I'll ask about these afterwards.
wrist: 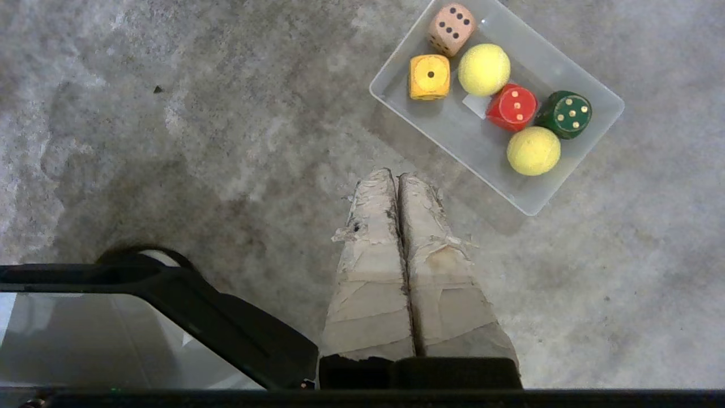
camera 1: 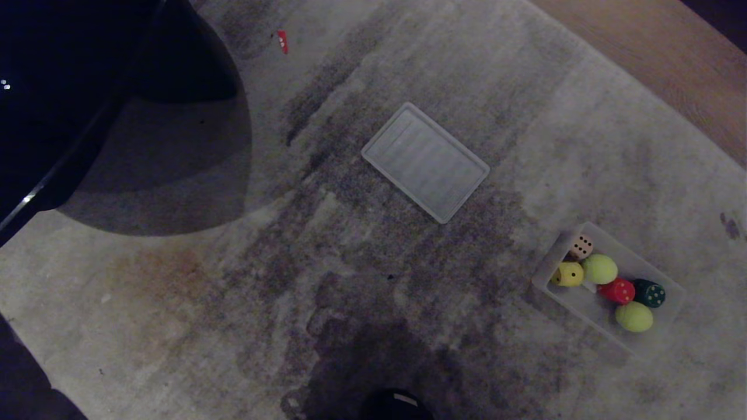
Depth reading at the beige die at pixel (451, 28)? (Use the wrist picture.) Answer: Maybe 459 millimeters.
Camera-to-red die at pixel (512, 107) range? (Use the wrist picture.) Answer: It's about 465 millimeters away.
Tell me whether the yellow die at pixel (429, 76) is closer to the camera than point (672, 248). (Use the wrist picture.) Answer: yes
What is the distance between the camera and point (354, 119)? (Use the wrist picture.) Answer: Approximately 528 millimeters.
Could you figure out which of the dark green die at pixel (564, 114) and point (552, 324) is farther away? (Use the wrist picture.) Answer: I'd go with point (552, 324).
